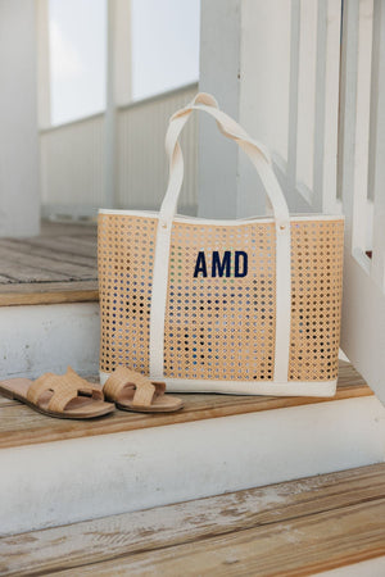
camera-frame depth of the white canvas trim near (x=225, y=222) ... 1.9 m
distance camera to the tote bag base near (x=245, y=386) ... 1.9 m
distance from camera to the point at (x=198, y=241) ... 1.8 m
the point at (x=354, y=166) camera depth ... 2.0 m
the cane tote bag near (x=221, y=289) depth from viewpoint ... 1.8 m
